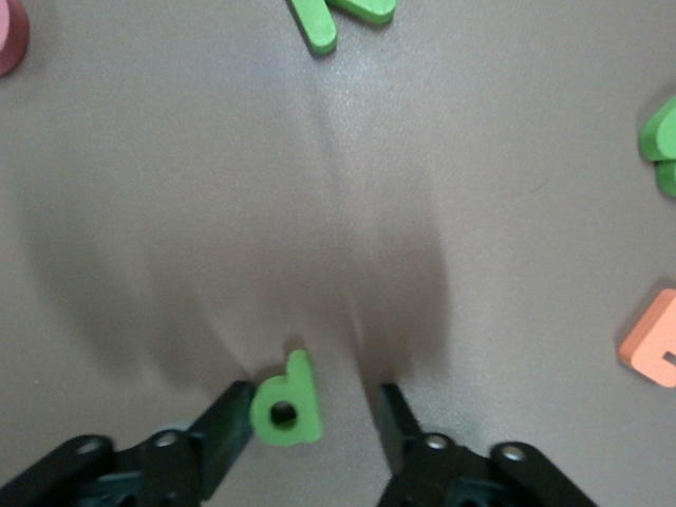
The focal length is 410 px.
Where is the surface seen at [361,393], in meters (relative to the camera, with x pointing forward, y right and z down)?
(0.152, 0.008, 0.050)

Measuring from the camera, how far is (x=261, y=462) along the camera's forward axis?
156 mm

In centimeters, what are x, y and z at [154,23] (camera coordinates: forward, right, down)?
(13.1, -6.0, -7.5)

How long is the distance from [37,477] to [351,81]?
0.138m

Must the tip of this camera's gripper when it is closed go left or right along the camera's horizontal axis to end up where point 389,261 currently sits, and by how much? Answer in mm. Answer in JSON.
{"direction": "right", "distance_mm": 27}

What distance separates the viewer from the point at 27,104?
13.4 centimetres

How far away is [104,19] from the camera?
13.0 centimetres

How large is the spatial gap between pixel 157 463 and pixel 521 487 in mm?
88

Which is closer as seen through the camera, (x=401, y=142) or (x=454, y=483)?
(x=454, y=483)

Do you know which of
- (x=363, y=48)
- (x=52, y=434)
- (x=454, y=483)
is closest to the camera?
(x=454, y=483)

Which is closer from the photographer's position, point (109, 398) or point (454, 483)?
point (454, 483)

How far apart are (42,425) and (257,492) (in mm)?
85

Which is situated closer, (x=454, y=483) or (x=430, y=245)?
(x=454, y=483)

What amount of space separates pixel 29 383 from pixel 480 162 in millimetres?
181

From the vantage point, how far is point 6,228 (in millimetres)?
141

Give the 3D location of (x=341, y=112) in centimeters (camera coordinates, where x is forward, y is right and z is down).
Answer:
(13.5, 0.0, -4.8)

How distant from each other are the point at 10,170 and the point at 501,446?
17.8 centimetres

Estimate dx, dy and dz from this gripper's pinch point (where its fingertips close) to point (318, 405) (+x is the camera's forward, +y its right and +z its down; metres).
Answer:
(-0.012, 0.002, -0.008)

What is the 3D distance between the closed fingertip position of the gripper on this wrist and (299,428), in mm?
21

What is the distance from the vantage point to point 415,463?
0.334ft

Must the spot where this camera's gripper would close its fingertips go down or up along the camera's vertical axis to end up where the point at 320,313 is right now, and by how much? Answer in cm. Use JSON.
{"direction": "up", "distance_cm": 4.3}

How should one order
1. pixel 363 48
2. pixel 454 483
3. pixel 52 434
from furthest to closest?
pixel 52 434 → pixel 363 48 → pixel 454 483

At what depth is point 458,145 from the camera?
13.7cm

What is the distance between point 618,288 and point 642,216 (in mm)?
27

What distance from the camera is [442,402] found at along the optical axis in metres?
0.153

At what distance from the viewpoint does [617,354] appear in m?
0.150

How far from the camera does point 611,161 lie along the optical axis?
0.455 ft
